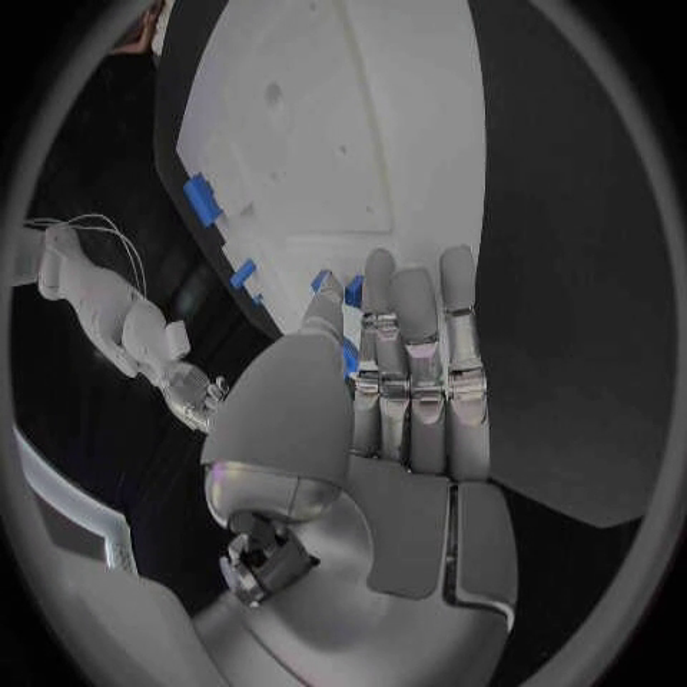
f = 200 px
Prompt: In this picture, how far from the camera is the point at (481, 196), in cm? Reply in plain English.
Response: The point at (481, 196) lies at roughly 6.5 cm from the camera.

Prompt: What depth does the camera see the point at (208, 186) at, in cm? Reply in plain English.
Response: The camera sees the point at (208, 186) at a depth of 18.5 cm.

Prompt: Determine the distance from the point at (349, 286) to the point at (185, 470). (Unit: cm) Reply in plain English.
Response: In the real scene, the point at (349, 286) and the point at (185, 470) are separated by 141.2 cm, point to point.

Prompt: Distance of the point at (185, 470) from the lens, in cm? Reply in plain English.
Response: The point at (185, 470) is at a depth of 85.9 cm.

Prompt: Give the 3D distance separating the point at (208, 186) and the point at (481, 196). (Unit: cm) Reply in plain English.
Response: Straight-line distance, the point at (208, 186) to the point at (481, 196): 29.4 cm.

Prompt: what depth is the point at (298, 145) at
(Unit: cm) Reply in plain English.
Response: In camera coordinates, the point at (298, 145) has a depth of 9.2 cm.

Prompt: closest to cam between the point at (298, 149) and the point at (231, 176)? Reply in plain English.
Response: Measured from the camera, the closer of the point at (298, 149) and the point at (231, 176) is the point at (298, 149).

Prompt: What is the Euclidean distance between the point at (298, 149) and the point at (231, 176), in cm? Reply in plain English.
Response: Measured point to point, the point at (298, 149) and the point at (231, 176) are 10.1 cm apart.

